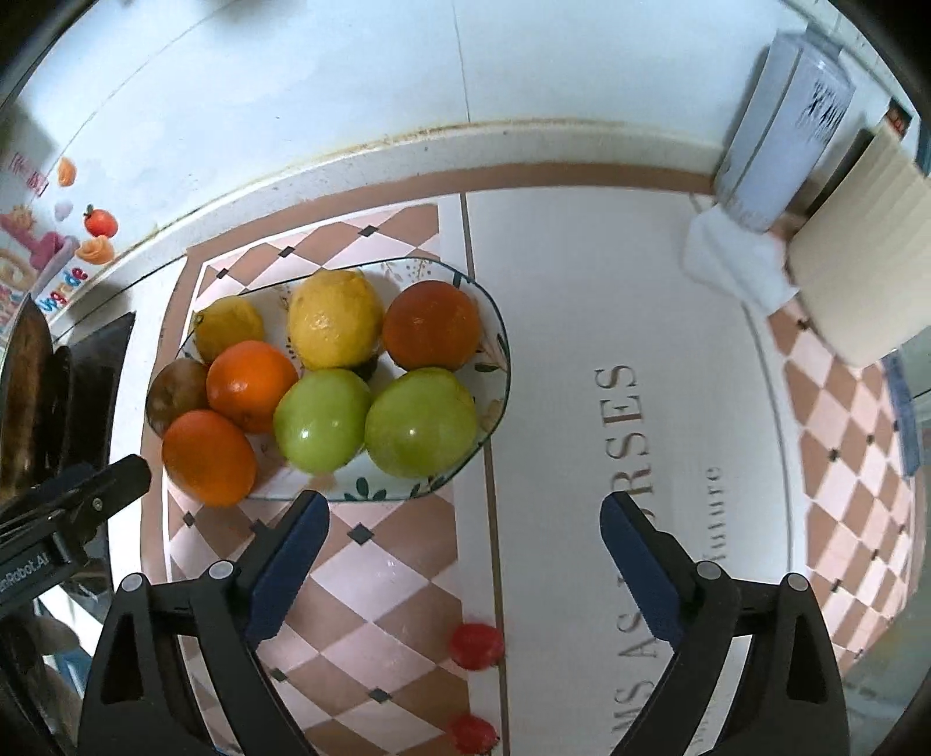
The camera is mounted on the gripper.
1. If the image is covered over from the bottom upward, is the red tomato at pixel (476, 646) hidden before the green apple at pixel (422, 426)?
yes
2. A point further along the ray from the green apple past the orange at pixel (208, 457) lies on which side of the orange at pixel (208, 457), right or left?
left
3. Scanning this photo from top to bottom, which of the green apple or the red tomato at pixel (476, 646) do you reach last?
the red tomato
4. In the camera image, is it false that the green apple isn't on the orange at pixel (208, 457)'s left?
no
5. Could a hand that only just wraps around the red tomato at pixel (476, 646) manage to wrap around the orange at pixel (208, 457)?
no
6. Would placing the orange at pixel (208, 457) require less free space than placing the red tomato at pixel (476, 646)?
no
